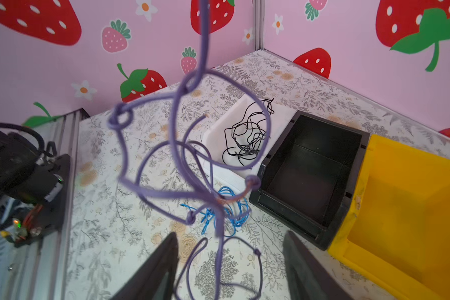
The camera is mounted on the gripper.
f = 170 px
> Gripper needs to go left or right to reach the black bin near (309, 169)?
Right.
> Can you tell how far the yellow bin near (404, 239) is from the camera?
~9.5 inches.
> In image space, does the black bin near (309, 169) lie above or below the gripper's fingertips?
Above.
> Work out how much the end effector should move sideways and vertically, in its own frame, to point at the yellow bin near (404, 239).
Right 9.9 inches / down 5.2 inches.
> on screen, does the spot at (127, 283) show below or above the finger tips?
Below.
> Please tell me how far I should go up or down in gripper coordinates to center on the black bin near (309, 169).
Down 3.9 inches.
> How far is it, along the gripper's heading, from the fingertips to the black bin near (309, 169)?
~8.3 inches.
